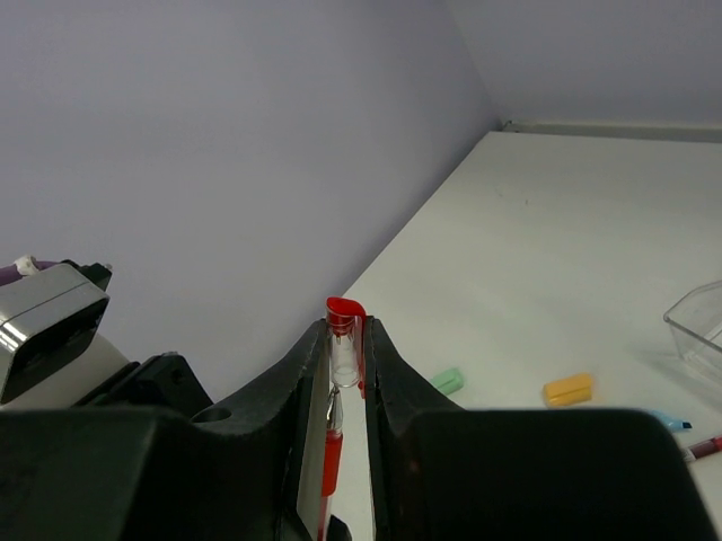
### At what distance from the camera does pixel (65, 105) appear (cm)? Reply in plain English.
About 49.3 centimetres from the camera.

### Verify: pixel (584, 457) has smaller depth from the camera than pixel (498, 254).
yep

### depth of pixel (210, 139)
(in cm) Reply in plain English.
Maybe 58.1 centimetres.

### Pixel (628, 114) to pixel (584, 457), how far (cm)? Reply in plain English.
It's about 70.6 centimetres.

